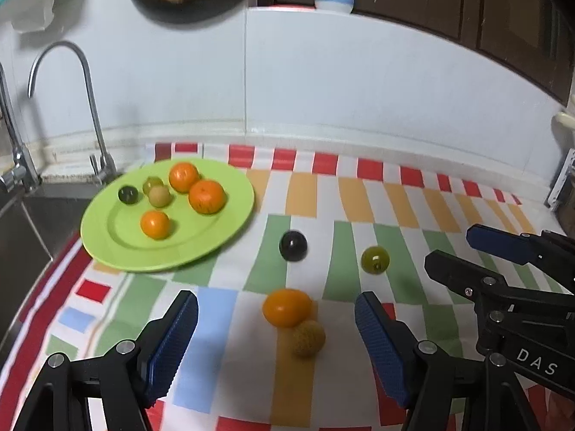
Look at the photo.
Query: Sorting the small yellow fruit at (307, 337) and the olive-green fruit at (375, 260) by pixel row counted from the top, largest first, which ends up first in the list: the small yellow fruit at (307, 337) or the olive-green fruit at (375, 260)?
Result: the small yellow fruit
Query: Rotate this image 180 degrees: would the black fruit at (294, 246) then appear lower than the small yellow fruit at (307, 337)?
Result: yes
